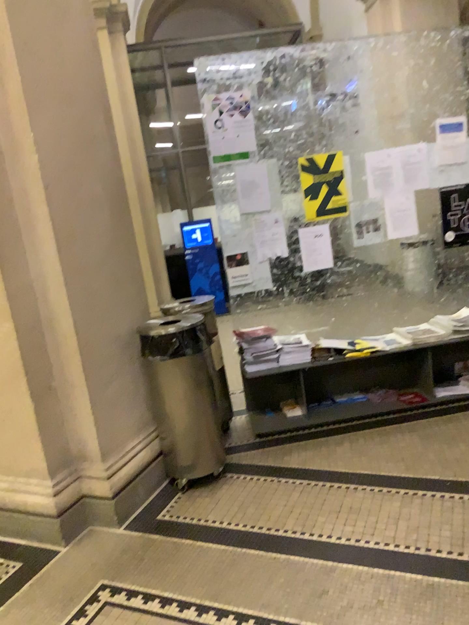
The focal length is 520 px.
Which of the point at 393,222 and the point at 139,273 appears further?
the point at 393,222

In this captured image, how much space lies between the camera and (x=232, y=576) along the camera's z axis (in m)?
2.07

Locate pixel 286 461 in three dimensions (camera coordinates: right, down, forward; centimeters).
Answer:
(30, 88, 294)

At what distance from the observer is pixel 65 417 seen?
2.62m

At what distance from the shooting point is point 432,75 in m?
3.42

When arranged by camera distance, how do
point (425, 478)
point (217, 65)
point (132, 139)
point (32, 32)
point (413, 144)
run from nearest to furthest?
point (32, 32) < point (425, 478) < point (132, 139) < point (217, 65) < point (413, 144)

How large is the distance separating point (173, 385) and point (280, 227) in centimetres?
140

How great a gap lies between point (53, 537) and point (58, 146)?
1.86 metres

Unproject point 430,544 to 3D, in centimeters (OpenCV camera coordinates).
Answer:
(79, 96, 209)

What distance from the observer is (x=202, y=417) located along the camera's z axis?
8.96 ft

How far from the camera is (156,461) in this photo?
2902 mm

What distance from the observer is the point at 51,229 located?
242 cm

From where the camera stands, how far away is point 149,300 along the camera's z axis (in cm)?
320

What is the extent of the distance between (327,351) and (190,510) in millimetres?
1497

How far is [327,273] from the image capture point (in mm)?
3574

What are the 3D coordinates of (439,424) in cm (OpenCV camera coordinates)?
(123, 71, 309)

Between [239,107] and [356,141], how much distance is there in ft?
2.66

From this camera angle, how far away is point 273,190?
3.44 m

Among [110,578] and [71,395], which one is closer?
[110,578]

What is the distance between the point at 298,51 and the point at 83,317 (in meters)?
2.17

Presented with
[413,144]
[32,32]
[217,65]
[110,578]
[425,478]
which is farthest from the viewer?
[413,144]

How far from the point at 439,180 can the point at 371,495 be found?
2192mm

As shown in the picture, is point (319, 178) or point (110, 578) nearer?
point (110, 578)
